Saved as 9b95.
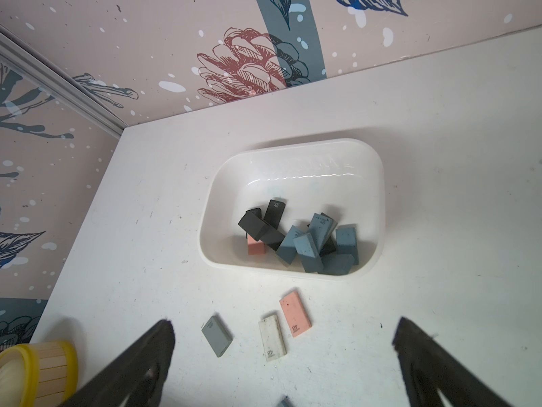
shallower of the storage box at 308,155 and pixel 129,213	storage box at 308,155
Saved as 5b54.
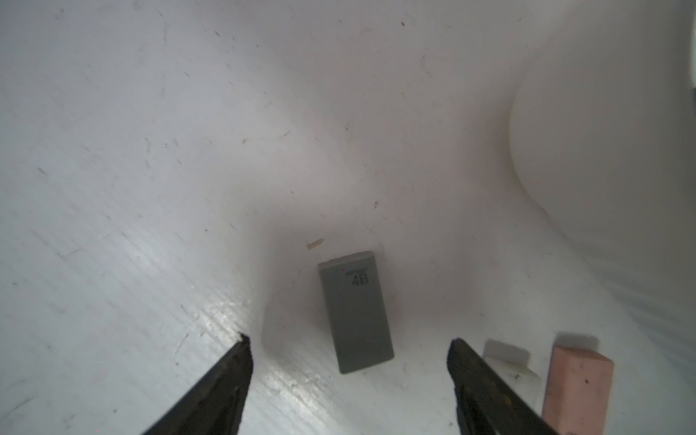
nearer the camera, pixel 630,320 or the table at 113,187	table at 113,187
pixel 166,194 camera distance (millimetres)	100
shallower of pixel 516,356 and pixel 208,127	pixel 208,127
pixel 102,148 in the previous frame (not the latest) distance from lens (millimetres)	696
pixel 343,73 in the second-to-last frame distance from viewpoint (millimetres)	443
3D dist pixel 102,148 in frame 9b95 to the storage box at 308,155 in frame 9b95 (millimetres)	670
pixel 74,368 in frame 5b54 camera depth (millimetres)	99
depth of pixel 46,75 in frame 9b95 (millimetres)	567
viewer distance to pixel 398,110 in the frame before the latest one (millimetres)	339
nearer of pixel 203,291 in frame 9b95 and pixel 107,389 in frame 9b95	pixel 107,389 in frame 9b95
